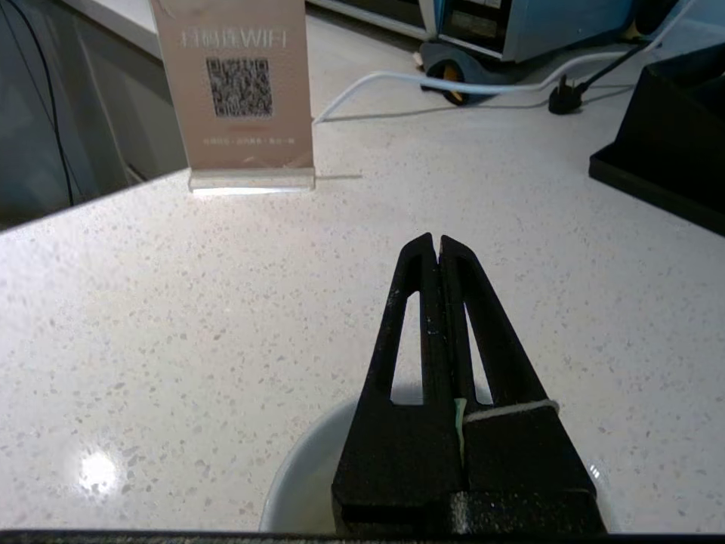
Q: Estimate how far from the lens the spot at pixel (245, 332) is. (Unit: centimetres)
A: 29.5
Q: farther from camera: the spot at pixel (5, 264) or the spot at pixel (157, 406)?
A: spot at pixel (5, 264)
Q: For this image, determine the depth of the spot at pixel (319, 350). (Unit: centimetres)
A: 28.6
